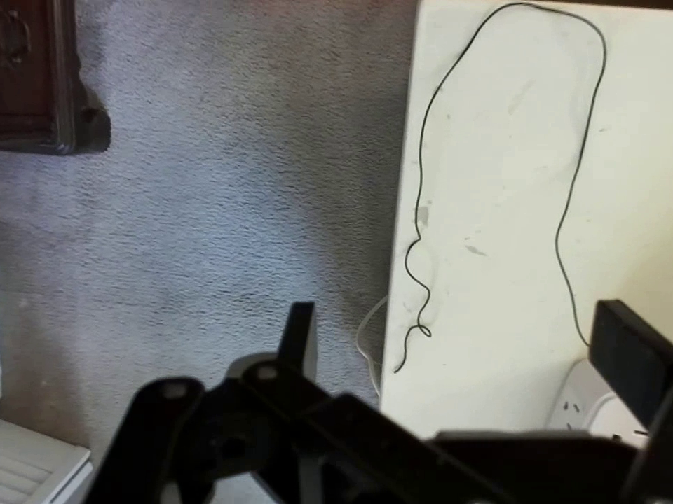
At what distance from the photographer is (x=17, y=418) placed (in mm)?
1202

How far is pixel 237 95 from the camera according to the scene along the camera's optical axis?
944mm

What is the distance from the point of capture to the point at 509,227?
284 mm

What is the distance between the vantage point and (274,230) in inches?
39.34

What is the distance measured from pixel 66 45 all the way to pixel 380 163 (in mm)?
549

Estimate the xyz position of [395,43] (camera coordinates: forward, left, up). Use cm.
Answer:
(88.5, -10.2, 36.1)

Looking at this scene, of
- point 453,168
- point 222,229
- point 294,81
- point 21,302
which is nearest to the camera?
point 453,168

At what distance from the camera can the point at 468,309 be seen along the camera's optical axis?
30.0 centimetres

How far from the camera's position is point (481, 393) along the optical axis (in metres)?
0.32

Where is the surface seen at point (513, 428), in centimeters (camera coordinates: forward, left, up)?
(32.0, -11.2, -11.2)

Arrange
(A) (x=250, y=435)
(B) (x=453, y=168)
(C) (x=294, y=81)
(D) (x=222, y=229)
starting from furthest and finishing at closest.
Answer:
(D) (x=222, y=229)
(C) (x=294, y=81)
(B) (x=453, y=168)
(A) (x=250, y=435)

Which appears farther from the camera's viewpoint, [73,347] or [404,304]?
[73,347]

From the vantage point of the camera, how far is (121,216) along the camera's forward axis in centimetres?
103.6

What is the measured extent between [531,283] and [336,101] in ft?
2.30

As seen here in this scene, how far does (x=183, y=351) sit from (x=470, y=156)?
94.7 cm

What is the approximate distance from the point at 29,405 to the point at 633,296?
1283 millimetres

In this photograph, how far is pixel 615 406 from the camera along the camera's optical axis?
0.27 m

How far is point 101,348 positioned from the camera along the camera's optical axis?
1.12 metres

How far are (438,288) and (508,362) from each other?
0.07 meters

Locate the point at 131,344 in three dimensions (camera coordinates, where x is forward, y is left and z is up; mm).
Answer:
(1108, 432, -195)

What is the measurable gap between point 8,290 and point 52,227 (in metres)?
0.19

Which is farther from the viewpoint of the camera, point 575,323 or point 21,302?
point 21,302
